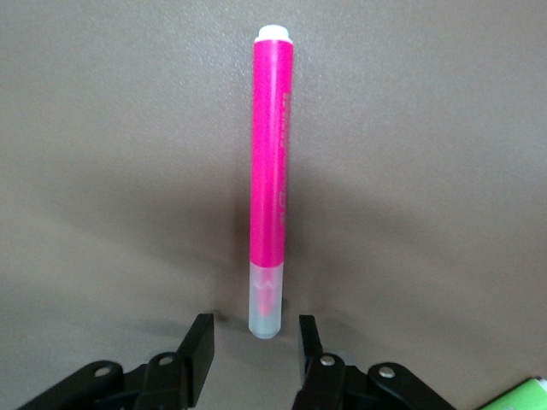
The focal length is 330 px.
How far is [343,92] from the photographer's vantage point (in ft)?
0.452

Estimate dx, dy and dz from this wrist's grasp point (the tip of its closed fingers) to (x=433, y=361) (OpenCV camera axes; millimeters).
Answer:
(93, 18, 7)

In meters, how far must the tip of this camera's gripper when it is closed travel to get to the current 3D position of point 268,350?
0.011

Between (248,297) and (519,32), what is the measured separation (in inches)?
6.42

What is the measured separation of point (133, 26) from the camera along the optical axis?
128 mm

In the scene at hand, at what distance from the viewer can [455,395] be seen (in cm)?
17.7

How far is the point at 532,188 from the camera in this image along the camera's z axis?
0.152m

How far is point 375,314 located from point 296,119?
0.102 metres

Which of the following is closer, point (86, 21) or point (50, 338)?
point (86, 21)

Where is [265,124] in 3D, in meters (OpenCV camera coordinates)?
(-0.004, -0.032, 0.127)

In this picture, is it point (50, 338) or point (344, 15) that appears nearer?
point (344, 15)

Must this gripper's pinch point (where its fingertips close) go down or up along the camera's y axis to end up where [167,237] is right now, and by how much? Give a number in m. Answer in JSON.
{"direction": "up", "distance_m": 0.049}

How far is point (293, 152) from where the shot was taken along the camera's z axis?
143 millimetres

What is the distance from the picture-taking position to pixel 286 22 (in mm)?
130

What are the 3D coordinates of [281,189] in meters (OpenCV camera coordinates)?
(0.002, -0.008, 0.137)

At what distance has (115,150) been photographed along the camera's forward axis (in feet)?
0.455

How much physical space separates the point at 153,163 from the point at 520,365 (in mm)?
212

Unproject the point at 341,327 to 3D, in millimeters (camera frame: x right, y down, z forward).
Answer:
(32, 59, 164)

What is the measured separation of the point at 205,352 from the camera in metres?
0.148

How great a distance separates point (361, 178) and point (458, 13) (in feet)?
0.249

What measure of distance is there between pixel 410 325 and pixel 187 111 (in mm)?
146

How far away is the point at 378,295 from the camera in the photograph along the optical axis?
16.1 cm

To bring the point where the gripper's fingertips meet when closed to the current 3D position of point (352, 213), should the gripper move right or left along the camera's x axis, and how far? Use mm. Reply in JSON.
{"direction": "right", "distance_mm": 45}

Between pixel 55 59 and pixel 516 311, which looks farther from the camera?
pixel 516 311
